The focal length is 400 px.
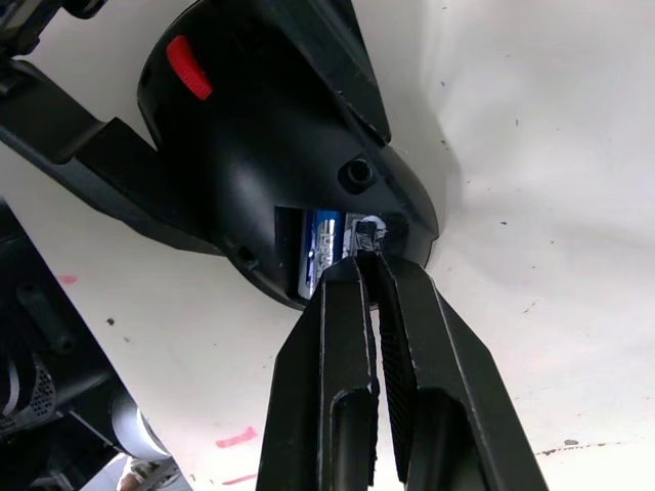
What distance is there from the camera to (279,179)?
10.9cm

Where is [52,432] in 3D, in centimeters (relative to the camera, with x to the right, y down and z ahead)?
(-24.3, 17.3, 35.0)

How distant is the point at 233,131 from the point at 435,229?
6.4 cm

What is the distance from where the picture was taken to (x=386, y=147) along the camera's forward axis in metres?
0.106

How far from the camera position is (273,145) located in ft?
0.352

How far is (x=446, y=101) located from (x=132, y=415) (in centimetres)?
35.3

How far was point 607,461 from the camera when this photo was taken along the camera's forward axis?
0.135 metres

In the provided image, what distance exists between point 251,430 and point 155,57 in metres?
0.149

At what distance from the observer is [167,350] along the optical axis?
0.560 feet

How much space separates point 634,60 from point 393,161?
0.068 meters

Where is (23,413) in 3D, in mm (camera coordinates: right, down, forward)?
(-240, 140, 312)

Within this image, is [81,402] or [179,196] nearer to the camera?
[179,196]

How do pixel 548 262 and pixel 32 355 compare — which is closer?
pixel 548 262

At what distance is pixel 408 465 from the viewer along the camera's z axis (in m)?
0.064

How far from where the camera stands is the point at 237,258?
123 millimetres

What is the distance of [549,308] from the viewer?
12.7 centimetres

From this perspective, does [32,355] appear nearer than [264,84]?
No
